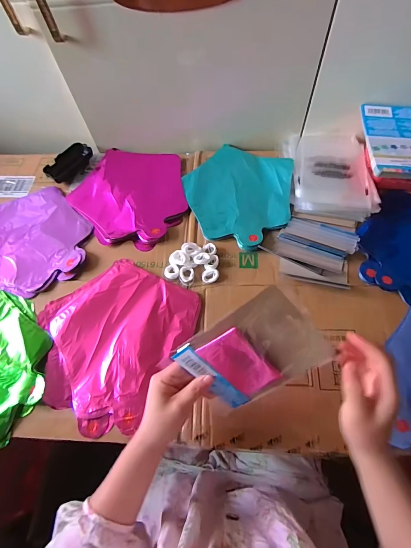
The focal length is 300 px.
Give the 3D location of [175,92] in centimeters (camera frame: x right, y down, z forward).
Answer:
(-6.0, -36.7, 61.2)

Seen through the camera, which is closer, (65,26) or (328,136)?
(65,26)

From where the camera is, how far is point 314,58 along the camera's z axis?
1.919ft

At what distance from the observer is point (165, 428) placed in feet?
1.16

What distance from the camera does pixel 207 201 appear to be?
605 millimetres

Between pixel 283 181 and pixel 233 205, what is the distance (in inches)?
4.59

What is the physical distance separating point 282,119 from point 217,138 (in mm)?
144

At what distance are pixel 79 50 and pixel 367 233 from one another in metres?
0.60

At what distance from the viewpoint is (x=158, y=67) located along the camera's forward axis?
0.58 metres

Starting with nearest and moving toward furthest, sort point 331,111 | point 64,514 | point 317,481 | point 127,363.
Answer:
point 64,514, point 127,363, point 317,481, point 331,111

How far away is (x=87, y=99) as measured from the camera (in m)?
0.61

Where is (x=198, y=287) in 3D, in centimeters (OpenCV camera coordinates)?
(-1.3, 2.3, 52.8)

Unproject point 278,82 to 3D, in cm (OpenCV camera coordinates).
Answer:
(15.0, -39.4, 62.2)

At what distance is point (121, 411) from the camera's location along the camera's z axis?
17.16 inches

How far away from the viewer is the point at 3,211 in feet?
2.09

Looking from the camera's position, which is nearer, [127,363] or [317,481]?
[127,363]

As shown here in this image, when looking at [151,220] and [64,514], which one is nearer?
[64,514]

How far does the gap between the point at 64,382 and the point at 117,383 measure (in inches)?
3.39

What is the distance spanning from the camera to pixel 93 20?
493 millimetres

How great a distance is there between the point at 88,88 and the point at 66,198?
0.714 ft

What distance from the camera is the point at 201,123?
25.85 inches

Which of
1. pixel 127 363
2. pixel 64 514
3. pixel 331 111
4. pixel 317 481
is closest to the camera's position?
pixel 64 514

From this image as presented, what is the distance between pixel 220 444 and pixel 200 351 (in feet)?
0.56
